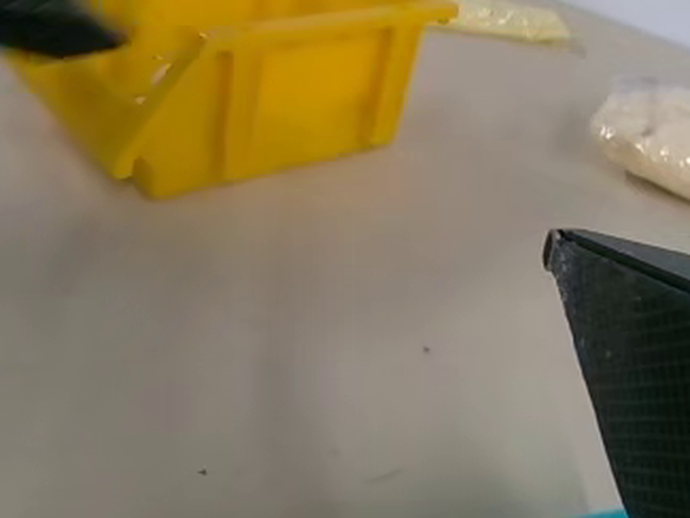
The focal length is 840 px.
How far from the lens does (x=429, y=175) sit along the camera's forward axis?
0.432 meters

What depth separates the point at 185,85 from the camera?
32.3 centimetres

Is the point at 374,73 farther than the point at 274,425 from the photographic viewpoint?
Yes

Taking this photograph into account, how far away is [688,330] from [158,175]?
28.9cm

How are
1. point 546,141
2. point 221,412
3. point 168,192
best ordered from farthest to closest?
point 546,141 > point 168,192 > point 221,412

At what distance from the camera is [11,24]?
0.901 ft

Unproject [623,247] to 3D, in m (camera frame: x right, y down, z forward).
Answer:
(0.030, -0.001, 0.097)

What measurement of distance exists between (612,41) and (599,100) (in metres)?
0.139

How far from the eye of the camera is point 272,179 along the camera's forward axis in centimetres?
39.6

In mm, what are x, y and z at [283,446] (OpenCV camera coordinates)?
(-20, 58, 265)

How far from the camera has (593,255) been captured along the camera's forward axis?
0.099 meters

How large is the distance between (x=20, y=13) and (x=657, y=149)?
1.065ft

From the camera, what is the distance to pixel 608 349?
0.096m

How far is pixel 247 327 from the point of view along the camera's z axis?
12.11 inches

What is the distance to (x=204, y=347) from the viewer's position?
0.291 meters

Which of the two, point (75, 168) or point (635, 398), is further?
point (75, 168)

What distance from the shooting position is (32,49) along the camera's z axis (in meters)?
0.287

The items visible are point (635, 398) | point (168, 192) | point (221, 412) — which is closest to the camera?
point (635, 398)

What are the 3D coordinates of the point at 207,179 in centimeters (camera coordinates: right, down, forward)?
(-6.1, -3.5, 36.6)

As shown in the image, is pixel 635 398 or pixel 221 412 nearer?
pixel 635 398

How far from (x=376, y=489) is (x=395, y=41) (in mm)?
212

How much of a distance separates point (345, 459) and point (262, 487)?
0.029 metres

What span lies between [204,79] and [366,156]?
0.416ft
